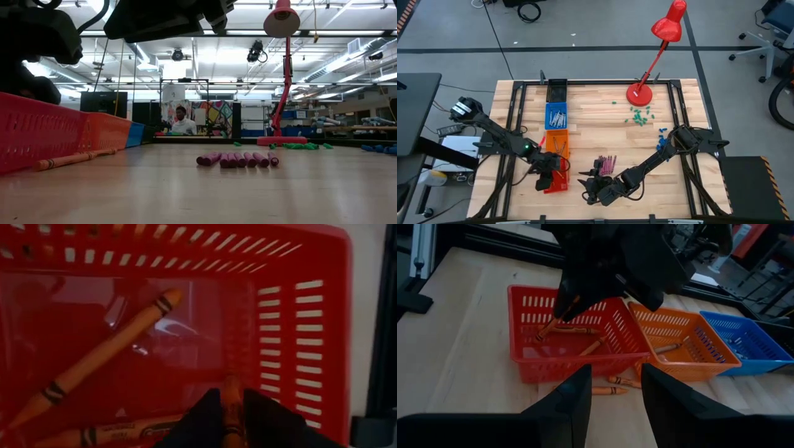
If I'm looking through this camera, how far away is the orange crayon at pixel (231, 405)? 9.6 cm
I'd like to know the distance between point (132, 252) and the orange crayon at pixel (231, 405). 7.2 cm
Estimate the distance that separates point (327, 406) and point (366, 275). 14.4 cm
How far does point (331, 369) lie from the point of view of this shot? 12.4 cm
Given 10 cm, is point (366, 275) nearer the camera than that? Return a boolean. false
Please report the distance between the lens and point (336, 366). 12.2 cm
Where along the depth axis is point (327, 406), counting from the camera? 12.6 cm
